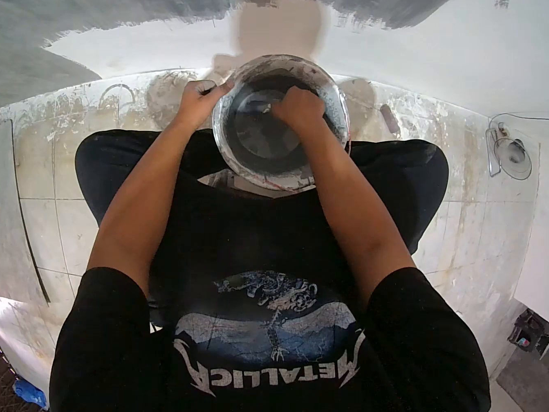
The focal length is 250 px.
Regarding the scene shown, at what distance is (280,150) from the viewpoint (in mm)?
677

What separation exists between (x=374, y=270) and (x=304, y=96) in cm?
33.5

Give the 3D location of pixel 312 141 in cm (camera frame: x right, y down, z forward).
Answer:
(6.5, -10.8, 41.5)

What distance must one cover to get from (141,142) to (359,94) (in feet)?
2.867

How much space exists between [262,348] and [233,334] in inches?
1.53

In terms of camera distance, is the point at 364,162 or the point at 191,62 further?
the point at 191,62

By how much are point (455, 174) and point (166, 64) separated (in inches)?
57.58

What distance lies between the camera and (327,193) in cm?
39.8

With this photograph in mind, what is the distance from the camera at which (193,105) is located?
1.349 feet

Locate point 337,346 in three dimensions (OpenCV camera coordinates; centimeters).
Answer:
(7.0, 14.9, 23.3)

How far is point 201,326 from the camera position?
0.831 ft

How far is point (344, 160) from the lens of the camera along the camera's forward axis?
39.5 cm

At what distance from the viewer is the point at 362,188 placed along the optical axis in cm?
37.7

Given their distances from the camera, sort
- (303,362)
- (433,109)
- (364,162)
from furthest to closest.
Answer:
1. (433,109)
2. (364,162)
3. (303,362)

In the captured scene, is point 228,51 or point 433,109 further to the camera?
point 433,109

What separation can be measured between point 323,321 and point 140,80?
1.054 m

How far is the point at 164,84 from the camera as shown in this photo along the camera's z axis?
0.852m

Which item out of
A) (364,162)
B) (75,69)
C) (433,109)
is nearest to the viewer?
(364,162)

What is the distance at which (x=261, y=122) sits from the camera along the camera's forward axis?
2.210ft

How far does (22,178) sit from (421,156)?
5.348 feet

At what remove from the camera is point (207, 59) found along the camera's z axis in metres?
0.790

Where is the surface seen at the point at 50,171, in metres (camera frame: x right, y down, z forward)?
(-1.053, -0.158, 0.828)
